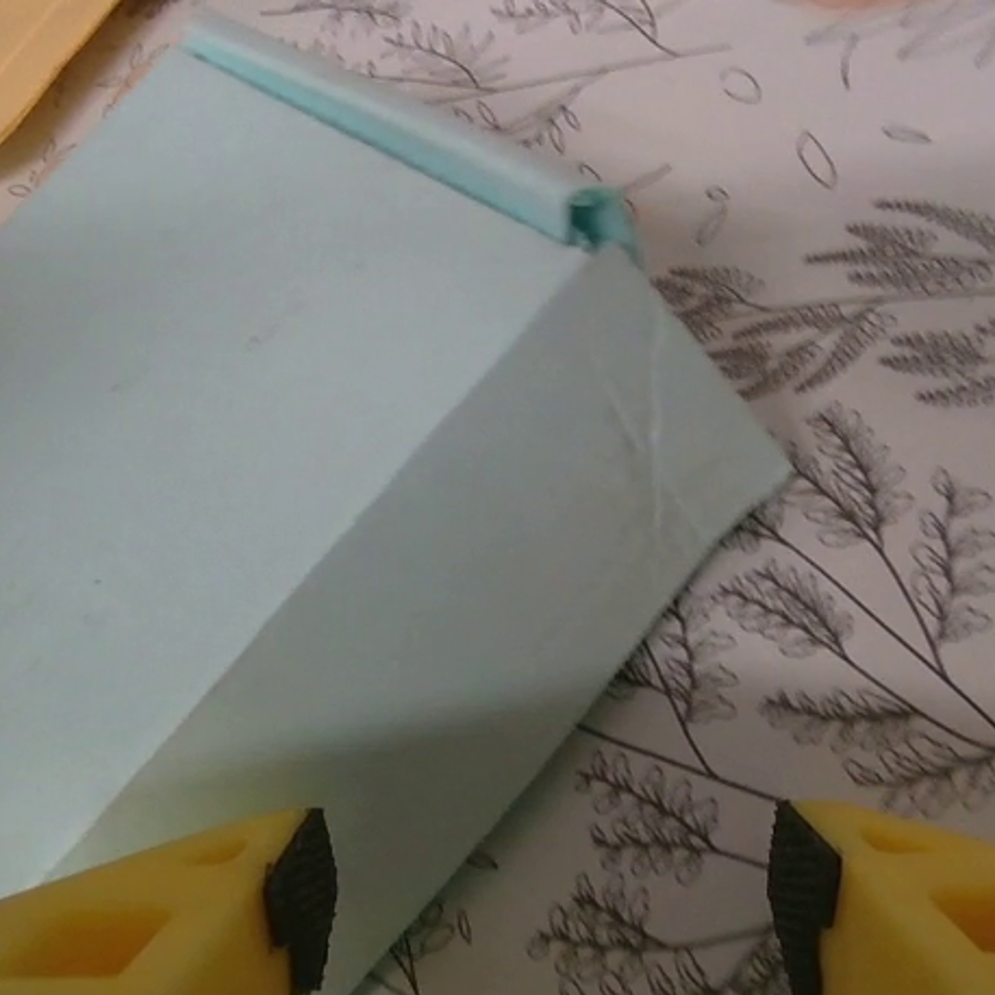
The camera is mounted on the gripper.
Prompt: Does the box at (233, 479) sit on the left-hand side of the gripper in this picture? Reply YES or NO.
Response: YES.

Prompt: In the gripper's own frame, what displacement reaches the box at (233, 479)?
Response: 3.6 centimetres left; 3.5 centimetres up; 2.0 centimetres forward.

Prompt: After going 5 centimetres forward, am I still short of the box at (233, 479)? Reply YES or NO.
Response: NO.

